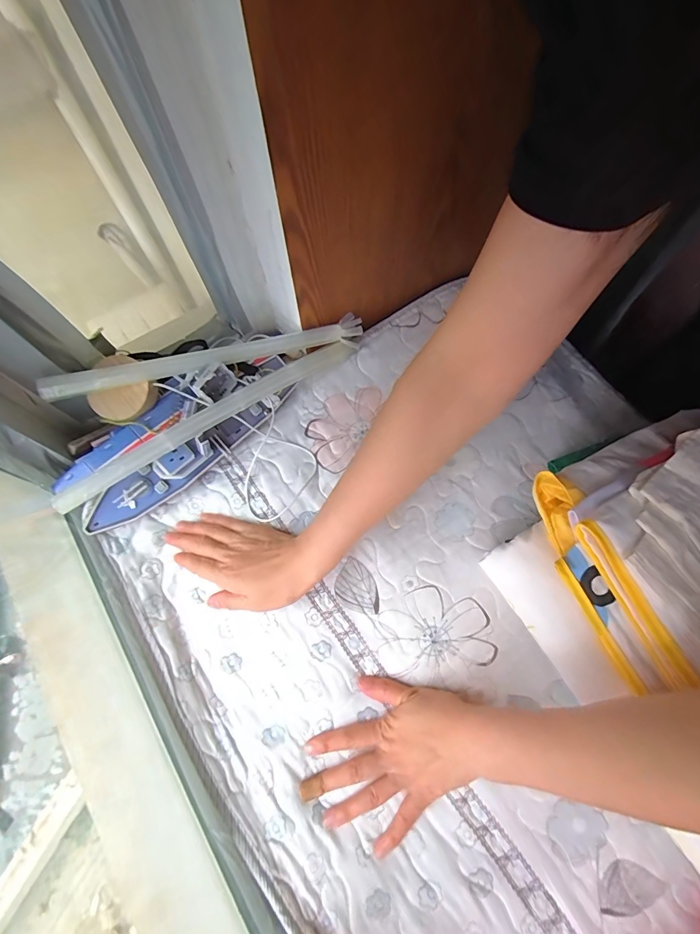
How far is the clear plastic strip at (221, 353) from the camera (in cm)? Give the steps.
Endpoints: (38, 394), (361, 324)
True size ≈ 36.0 cm
Size in pixels = sqrt((361 - 38)^2 + (394 - 324)^2) = 330 px
Focal length ≈ 410 px
Distance from the camera = focal length * true size / size in pixels = 410 * 36.0 / 330 = 44.7 cm
